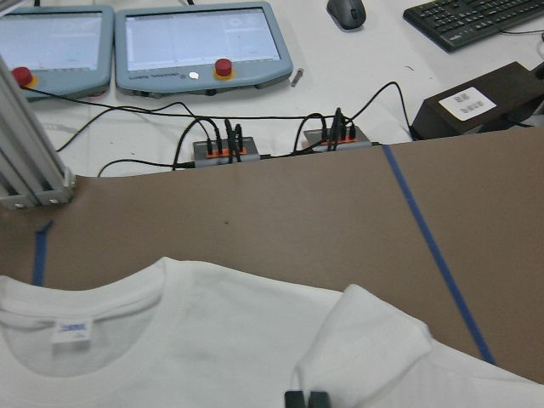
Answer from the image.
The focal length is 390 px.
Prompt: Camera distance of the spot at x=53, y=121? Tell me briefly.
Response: I'd estimate 62 centimetres.

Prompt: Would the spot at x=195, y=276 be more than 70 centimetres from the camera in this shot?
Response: Nope

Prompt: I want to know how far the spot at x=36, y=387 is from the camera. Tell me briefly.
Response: 32 centimetres from the camera.

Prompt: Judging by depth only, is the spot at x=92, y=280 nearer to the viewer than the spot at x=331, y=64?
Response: Yep

